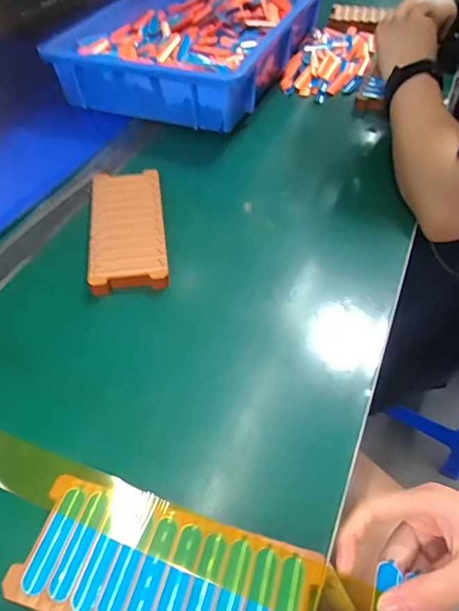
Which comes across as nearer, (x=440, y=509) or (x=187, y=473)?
(x=440, y=509)

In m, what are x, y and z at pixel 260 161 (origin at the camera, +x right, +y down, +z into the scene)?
(0.040, -0.186, 0.593)

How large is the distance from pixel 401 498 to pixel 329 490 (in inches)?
2.45

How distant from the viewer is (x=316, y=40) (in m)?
0.800

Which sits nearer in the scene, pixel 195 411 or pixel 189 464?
pixel 189 464

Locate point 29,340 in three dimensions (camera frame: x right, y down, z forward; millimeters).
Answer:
(-175, 32, 375)

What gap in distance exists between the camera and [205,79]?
0.535 meters

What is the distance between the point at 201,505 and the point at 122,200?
0.332 meters

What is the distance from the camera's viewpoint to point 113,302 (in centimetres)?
40.5

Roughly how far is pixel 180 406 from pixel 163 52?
20.99 inches

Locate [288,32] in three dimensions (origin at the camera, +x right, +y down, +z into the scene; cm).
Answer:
(8.7, -40.7, 69.7)

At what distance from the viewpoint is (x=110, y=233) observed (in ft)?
1.460

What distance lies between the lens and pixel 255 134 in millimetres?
626

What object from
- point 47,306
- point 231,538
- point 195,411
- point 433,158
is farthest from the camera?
point 433,158

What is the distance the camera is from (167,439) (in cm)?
31.1

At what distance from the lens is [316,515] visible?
0.281m

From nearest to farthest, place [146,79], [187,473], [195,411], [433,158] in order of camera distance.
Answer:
1. [187,473]
2. [195,411]
3. [433,158]
4. [146,79]

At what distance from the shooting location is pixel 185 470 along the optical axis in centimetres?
29.5

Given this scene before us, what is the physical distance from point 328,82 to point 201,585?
69.3 centimetres

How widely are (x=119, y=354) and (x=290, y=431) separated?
0.157 metres

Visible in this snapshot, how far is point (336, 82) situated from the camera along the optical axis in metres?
0.695

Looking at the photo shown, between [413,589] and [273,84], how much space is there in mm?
686

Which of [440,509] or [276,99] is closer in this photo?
[440,509]
